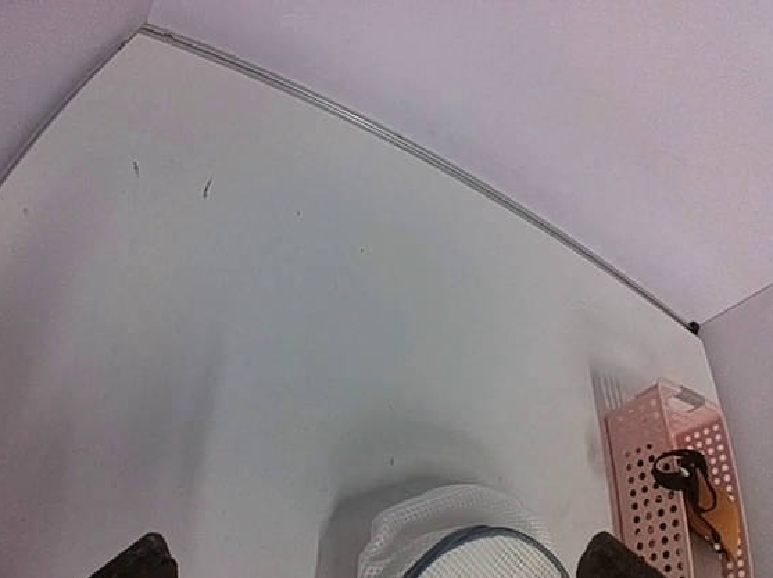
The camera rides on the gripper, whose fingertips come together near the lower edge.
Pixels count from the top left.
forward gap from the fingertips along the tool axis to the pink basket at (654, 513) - 22.0 cm
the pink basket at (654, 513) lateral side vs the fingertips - right
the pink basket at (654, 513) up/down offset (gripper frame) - 25.9 cm down
